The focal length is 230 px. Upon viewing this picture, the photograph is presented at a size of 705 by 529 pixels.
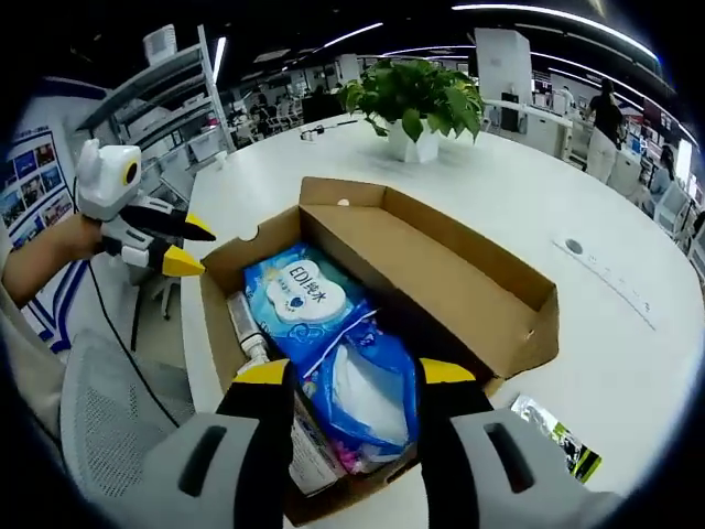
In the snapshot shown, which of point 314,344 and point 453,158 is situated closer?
point 314,344

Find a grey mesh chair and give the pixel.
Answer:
(110,419)

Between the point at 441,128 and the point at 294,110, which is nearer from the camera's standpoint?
the point at 441,128

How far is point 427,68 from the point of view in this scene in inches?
14.32

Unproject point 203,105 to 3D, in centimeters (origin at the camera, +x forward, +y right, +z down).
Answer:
(136.6, -131.6, -136.0)

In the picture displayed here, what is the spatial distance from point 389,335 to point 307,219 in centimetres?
17.2

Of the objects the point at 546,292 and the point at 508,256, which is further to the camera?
the point at 508,256

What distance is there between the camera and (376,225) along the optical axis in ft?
0.972

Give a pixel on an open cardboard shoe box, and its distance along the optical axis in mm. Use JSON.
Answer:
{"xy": [501, 342], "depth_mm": 138}

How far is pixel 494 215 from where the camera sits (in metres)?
0.360

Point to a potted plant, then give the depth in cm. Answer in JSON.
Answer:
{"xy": [419, 94], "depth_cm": 40.7}

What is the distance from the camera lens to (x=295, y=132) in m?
1.242

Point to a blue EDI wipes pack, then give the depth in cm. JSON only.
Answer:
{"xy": [301, 291], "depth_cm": 24.9}

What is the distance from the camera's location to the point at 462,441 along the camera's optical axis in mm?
41

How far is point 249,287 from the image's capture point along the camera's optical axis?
280 mm

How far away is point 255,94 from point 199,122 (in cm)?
234.4

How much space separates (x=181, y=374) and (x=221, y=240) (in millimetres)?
300

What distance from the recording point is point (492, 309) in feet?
0.589

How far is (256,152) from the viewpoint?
1.059 meters

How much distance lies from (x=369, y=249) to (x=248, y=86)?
260.75 inches

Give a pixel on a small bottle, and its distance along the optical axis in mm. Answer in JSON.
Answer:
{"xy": [242, 325], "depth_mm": 238}

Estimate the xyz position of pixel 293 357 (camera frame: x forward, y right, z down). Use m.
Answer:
(0.188, -0.053, 0.086)
